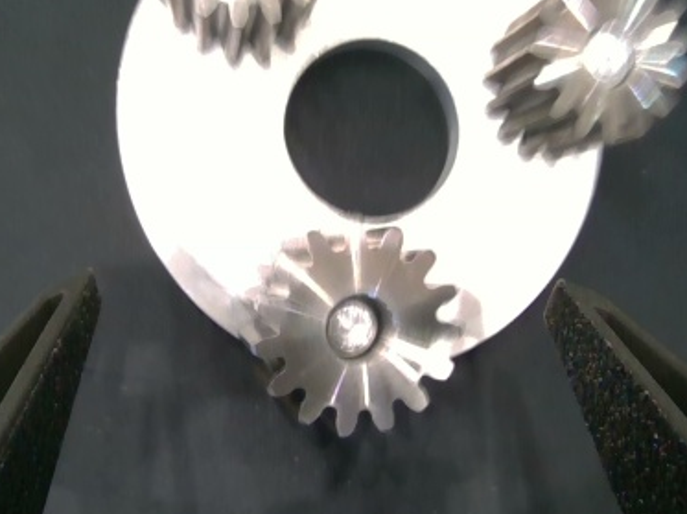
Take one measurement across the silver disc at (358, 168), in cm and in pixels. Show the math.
Physical size ≈ 13.6 cm
Edge pixels: (124, 168), (597, 168)
Size in pixels = 597 - 124 = 473 px
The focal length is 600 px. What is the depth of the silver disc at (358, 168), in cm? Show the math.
Depth = focal length × physical size / size in pixels = 600 × 13.6 / 473 = 17.3 cm
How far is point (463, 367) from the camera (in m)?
0.186
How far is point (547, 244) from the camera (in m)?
0.175
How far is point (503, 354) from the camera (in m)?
0.187
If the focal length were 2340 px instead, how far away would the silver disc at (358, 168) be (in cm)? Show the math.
Depth = focal length × physical size / size in pixels = 2340 × 13.6 / 473 = 67.3 cm
